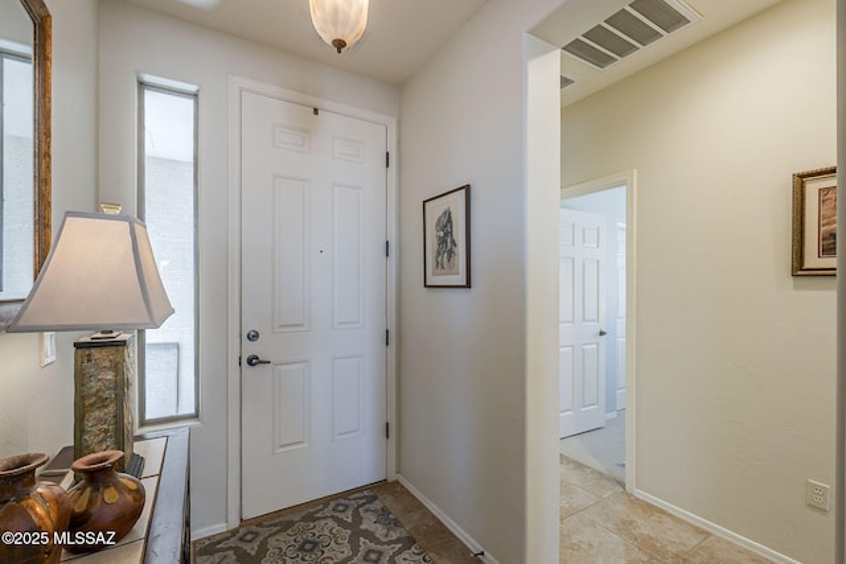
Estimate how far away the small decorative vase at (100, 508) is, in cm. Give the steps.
Edge pixels: (106, 450), (105, 548)
Physical size ~ 20.2 cm
Size in the image = sqrt((106 - 105)**2 + (548 - 450)**2) = 98 px
Focal length ~ 370 px
Distance = focal length * physical size / size in the image = 370 * 20.2 / 98 = 76.3 cm
